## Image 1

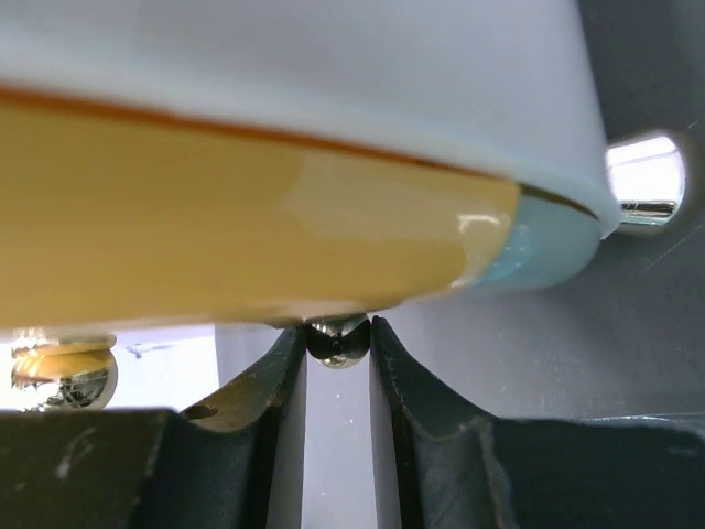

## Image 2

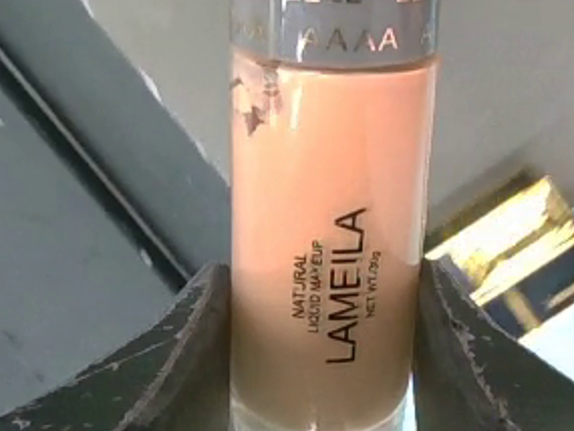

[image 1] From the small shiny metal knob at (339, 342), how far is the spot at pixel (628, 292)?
Straight line: 8.2 centimeters.
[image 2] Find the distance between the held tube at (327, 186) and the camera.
Its depth is about 11.7 centimeters.
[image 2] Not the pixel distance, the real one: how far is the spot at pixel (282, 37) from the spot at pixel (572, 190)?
Best guess: 20.3 centimeters.
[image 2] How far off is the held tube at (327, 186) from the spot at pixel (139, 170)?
Just about 19.4 centimeters.
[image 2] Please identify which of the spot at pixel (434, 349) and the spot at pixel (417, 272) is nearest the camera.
The spot at pixel (434, 349) is the nearer one.
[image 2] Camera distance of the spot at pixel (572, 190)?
Maybe 28.4 centimeters.
